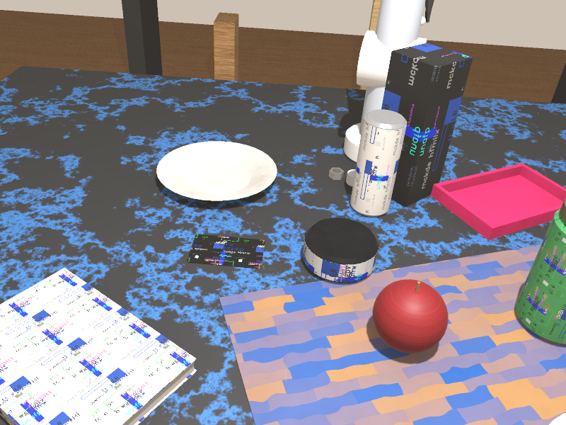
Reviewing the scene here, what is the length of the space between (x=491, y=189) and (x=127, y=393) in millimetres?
582

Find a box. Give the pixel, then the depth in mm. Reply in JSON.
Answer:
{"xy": [426, 112], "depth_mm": 635}

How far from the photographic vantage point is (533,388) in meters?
0.472

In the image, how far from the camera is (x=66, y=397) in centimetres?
41.8

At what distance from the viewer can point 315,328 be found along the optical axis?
20.35 inches

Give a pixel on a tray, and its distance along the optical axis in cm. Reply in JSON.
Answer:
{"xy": [501, 200], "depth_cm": 74.0}

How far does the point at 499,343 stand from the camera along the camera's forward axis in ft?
1.691

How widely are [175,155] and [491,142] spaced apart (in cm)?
54.6

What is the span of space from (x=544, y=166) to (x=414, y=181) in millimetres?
290

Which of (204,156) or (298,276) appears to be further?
(204,156)

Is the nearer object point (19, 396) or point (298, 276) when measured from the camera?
point (19, 396)

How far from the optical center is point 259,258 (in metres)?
0.602

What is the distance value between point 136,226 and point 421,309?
1.186 ft

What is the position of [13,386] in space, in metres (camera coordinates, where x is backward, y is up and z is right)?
(-0.423, -0.143, -0.221)

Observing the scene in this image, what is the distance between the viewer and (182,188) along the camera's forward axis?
69.8cm

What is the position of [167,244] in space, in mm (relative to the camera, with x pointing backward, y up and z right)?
(-615, -38, -138)

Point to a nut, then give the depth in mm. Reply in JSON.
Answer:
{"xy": [336, 173], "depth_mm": 759}

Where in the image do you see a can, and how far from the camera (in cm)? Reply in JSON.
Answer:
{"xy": [340, 250], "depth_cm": 56.7}

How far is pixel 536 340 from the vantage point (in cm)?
52.2

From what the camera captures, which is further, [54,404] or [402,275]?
[402,275]

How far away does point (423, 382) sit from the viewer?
470mm
